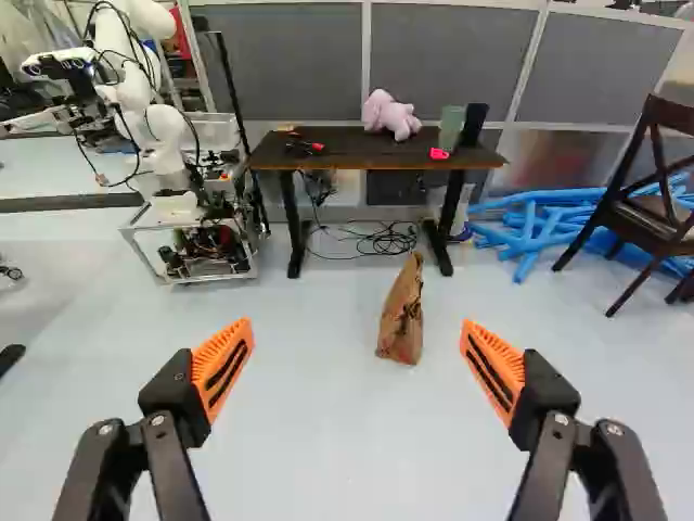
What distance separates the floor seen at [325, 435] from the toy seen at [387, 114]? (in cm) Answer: I'd say 143.2 centimeters.
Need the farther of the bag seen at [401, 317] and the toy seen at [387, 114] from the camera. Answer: Looks like the toy.
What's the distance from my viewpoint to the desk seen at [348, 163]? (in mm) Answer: Approximately 1064 millimeters.
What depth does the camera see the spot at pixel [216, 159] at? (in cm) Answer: Maybe 135.5 centimeters.
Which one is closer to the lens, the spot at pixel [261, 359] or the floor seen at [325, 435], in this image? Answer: the floor seen at [325, 435]
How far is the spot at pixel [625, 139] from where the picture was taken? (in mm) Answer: The spot at pixel [625, 139] sits about 1602 millimeters away.
